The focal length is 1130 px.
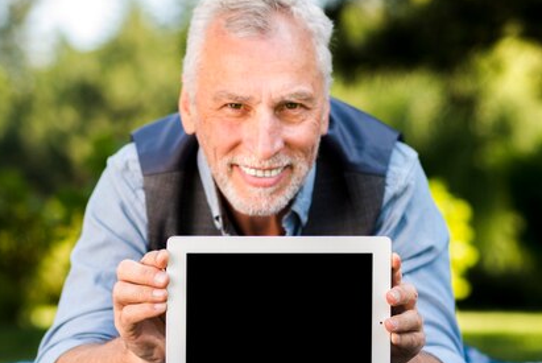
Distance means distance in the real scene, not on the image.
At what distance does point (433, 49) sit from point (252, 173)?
4458mm

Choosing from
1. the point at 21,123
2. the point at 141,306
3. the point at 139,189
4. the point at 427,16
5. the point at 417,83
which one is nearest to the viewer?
the point at 141,306

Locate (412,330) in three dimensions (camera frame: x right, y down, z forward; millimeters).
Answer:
(335, 354, 2664)

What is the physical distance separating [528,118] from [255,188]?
13005 millimetres

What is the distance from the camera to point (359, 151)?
3.46 metres

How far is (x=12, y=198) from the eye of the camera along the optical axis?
1021cm

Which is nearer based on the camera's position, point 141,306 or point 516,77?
point 141,306

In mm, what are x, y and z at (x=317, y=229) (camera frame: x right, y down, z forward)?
(140, 144, 3427)

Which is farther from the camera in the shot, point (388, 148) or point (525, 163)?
point (525, 163)

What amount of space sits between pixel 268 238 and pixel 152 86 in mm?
31257

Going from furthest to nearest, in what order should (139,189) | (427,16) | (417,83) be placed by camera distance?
(417,83) > (427,16) > (139,189)

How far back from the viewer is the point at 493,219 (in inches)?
605

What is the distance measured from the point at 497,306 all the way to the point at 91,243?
14.3m

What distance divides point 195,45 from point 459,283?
8.61 metres

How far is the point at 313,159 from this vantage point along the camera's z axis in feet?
10.1

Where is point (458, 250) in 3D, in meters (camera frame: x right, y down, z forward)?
(1.67, 0.61, 9.99)

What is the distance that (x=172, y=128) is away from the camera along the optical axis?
11.9 feet

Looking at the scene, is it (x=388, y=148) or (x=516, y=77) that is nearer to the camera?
(x=388, y=148)

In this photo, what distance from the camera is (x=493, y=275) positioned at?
1655 centimetres

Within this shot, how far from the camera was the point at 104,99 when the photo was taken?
33478 mm

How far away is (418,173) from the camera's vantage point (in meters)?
3.50

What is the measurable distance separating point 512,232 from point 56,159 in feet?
64.6

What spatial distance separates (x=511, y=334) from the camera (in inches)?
431
